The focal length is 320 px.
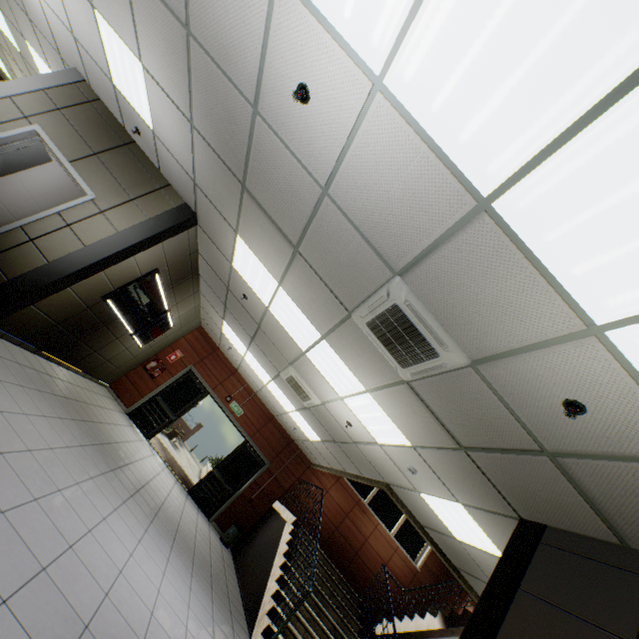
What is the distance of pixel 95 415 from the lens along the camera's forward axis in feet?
20.6

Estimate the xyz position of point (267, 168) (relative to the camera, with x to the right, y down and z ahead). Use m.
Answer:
(-0.54, -1.56, 3.30)

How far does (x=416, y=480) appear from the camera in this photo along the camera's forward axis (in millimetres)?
5121

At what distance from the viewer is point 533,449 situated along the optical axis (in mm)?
2832

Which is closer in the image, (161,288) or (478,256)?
(478,256)

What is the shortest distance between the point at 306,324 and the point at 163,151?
3495 millimetres

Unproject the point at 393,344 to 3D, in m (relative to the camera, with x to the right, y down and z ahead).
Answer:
(0.78, 0.27, 3.36)

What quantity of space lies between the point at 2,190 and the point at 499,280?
877cm

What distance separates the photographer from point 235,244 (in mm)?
5023

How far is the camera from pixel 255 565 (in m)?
7.50

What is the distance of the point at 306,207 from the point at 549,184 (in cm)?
208

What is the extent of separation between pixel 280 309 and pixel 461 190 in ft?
11.7

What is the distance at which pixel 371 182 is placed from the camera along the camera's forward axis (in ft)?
8.04

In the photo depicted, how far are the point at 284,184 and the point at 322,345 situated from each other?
2381 millimetres

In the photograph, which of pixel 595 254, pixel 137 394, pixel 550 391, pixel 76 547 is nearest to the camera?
pixel 595 254

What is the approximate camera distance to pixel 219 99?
323cm

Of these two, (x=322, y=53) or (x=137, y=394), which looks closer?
(x=322, y=53)

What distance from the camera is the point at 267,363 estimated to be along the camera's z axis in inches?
302

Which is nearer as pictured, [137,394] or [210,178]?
[210,178]

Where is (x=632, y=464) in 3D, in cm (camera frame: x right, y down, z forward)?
(218, 101, 222)

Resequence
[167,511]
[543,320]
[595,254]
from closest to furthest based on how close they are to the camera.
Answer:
1. [595,254]
2. [543,320]
3. [167,511]

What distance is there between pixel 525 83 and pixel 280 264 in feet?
10.5

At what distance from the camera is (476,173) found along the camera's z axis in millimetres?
1877
